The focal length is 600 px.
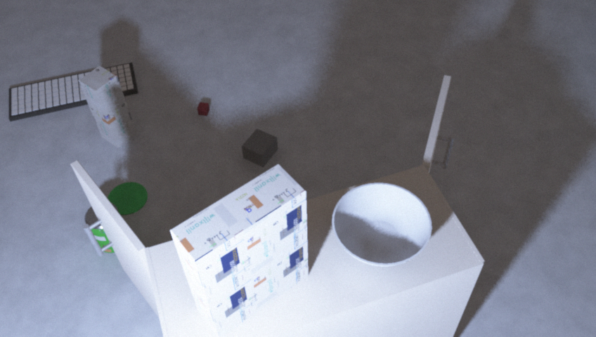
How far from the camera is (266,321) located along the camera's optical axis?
880 millimetres

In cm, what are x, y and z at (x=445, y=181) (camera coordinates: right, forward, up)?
(37.1, 151.4, -3.3)

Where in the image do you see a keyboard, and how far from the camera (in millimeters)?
(61,93), 1728 millimeters

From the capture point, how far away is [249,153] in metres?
1.547

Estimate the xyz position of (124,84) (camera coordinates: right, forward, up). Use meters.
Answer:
(-0.501, 1.745, 0.243)

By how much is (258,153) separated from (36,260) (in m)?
0.580

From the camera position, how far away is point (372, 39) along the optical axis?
6.132 ft

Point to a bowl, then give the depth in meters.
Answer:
(381, 224), 0.977 meters

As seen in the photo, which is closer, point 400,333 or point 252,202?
point 252,202

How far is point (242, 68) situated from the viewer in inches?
70.91

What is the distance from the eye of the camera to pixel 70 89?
173.8 cm

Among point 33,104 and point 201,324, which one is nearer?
point 201,324

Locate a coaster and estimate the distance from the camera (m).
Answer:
[128,197], 1.503 m

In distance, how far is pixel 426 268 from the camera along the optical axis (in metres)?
0.928

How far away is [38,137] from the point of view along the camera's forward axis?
1.646m

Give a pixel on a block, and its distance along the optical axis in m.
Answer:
(203, 109), 1.662 m

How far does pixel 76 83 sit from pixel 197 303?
3.641 ft

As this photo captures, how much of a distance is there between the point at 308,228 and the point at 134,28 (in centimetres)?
122.7

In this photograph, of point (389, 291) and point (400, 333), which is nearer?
point (389, 291)

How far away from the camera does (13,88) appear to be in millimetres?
1746

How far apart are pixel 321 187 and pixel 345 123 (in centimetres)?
22.9
